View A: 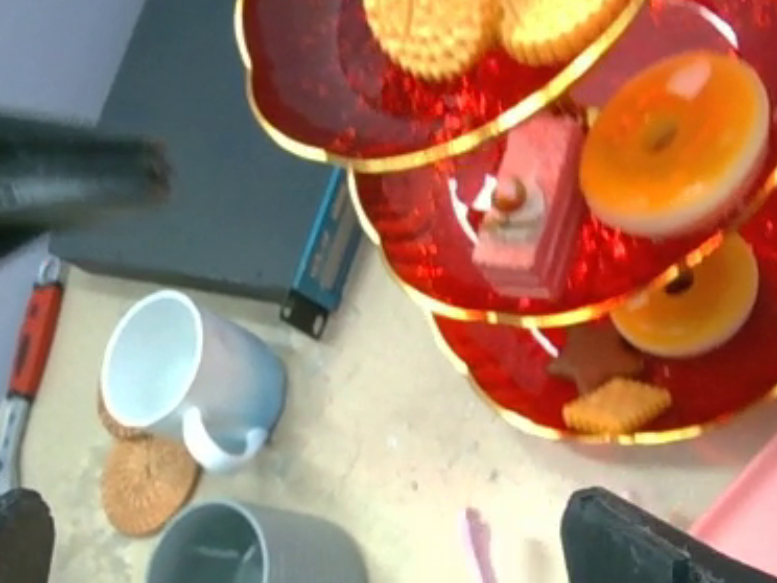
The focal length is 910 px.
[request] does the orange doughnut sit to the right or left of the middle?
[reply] right
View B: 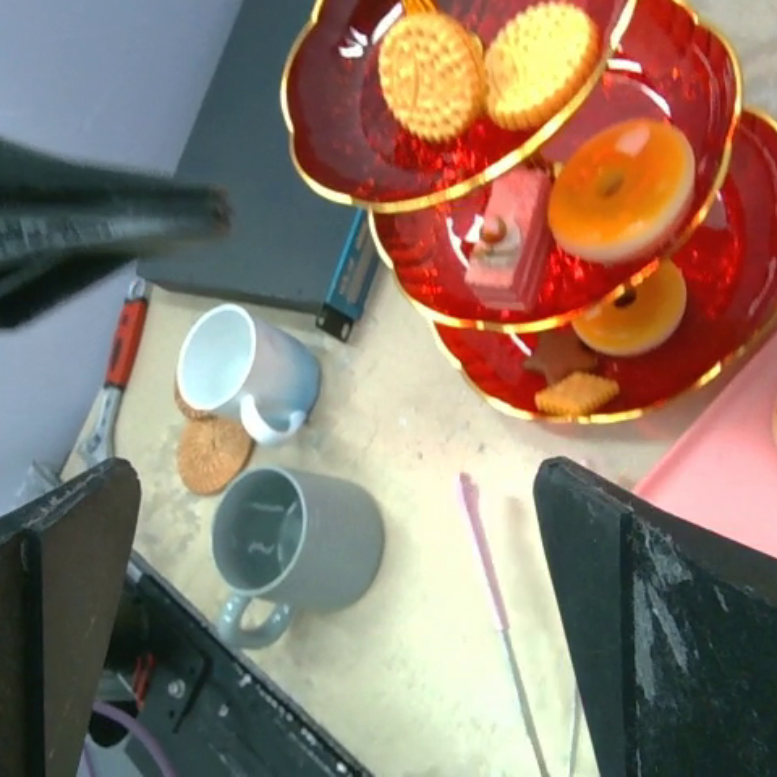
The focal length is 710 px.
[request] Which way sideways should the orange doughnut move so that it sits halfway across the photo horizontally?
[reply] left
